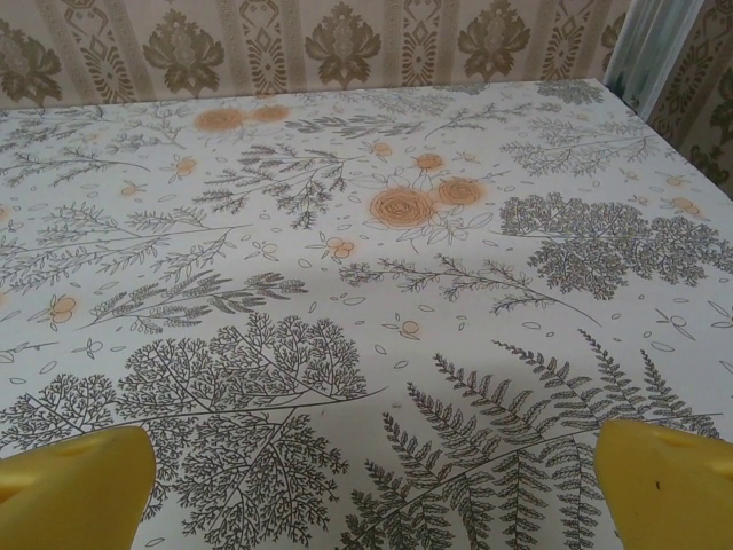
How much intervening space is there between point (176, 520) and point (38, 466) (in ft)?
0.336

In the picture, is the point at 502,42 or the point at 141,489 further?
the point at 502,42

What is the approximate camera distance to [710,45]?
1.218 feet

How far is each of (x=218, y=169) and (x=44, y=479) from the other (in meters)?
0.271

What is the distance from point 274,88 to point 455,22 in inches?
7.03

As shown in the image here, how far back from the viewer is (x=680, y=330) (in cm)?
21.5

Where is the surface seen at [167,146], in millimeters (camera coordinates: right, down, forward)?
(-151, -96, 332)

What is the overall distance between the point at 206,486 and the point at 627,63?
0.499m

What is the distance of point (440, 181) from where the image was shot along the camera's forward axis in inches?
11.84

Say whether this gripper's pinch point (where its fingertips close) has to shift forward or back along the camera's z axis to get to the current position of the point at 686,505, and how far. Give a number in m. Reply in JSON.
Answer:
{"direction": "back", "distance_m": 0.024}

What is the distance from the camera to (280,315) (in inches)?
8.74

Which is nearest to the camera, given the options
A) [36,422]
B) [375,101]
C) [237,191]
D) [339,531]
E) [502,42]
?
[339,531]

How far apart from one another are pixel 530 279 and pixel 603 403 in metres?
0.074

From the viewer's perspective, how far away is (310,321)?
0.220 m

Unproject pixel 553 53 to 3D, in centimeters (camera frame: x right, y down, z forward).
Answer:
(18.0, -21.6, 43.3)

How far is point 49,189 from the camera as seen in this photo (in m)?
0.295

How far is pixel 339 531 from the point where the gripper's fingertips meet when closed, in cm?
8.3

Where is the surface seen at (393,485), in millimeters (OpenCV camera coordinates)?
(9, 79, 166)

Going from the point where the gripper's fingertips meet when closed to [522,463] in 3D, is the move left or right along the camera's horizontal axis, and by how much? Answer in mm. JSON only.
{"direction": "right", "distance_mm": 58}

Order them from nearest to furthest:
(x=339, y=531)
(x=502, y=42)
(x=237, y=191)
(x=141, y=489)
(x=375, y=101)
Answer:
(x=141, y=489) → (x=339, y=531) → (x=237, y=191) → (x=375, y=101) → (x=502, y=42)

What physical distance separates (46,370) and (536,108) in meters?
0.383

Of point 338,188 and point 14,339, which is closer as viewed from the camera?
point 14,339

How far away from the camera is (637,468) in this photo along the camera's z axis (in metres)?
0.081

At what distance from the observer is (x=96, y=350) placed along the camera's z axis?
20.8cm

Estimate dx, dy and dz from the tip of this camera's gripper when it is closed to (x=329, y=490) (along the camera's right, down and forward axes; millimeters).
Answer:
(-16, 45, 72)

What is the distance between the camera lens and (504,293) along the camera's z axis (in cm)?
23.2

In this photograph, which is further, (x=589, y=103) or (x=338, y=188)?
(x=589, y=103)
